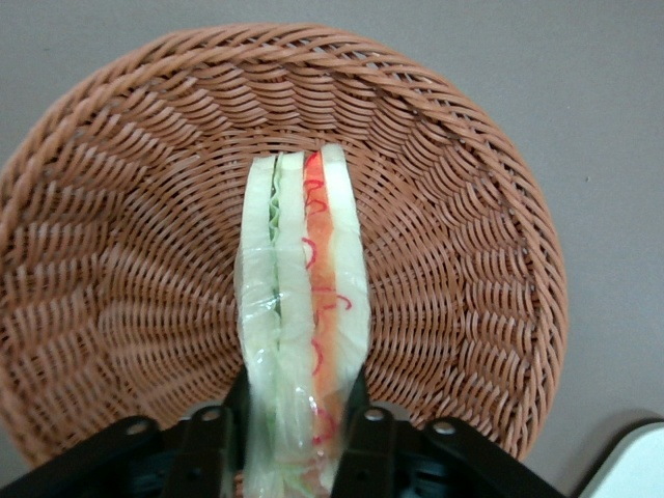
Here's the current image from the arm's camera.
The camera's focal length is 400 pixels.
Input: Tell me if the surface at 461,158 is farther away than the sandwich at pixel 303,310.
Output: Yes.
